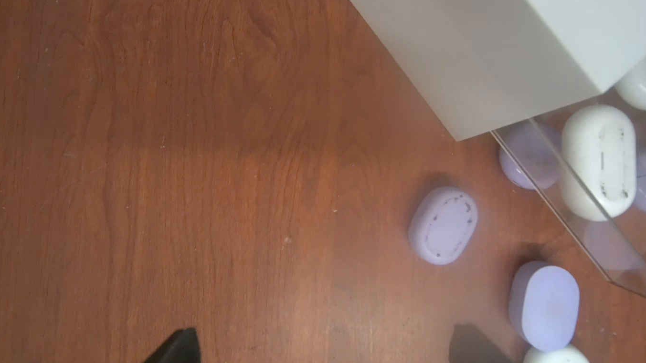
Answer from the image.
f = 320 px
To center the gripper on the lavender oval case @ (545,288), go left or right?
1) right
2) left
1
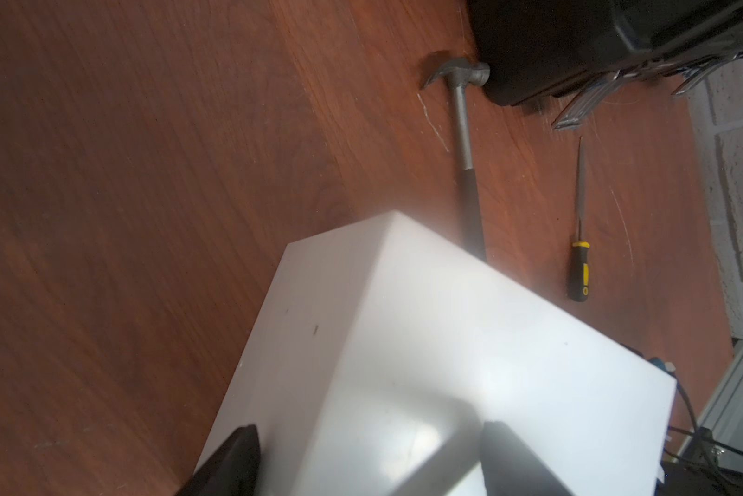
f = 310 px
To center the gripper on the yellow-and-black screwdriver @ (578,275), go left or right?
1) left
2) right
2
